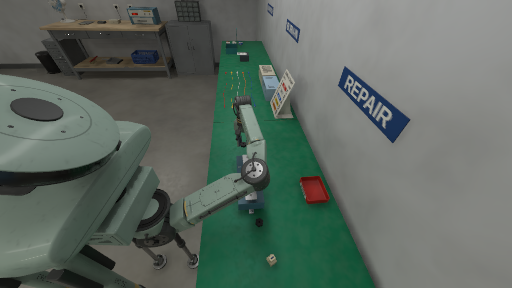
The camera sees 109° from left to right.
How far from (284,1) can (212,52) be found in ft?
7.750

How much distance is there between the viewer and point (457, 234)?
41.7 cm

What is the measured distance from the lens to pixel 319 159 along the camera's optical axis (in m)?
1.108

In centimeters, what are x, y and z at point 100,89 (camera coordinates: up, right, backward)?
(97.2, -277.4, -329.7)

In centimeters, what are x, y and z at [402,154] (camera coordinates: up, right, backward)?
(-3.1, 43.3, -54.6)

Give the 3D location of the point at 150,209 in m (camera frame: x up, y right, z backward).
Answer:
(-0.192, -0.309, -0.541)

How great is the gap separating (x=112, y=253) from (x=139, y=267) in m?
0.262

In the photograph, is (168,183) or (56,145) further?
(168,183)

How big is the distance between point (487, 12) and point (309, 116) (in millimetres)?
884

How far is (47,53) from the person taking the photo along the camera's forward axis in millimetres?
3511

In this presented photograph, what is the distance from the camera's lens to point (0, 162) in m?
0.246

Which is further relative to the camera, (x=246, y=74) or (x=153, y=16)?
(x=153, y=16)

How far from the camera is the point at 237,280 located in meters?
0.667

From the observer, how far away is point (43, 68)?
3.879m

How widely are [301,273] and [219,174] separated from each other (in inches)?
22.97

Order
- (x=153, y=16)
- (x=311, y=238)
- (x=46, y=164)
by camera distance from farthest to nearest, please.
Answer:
(x=153, y=16), (x=311, y=238), (x=46, y=164)

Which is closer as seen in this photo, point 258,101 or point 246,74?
point 258,101

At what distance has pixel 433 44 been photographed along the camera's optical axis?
17.60 inches

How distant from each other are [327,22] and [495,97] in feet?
2.623

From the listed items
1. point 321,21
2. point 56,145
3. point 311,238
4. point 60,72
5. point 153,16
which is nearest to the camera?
point 56,145

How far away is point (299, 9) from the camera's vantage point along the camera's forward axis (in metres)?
1.314

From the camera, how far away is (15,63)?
3.776 metres

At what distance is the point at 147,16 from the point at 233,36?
155.2cm
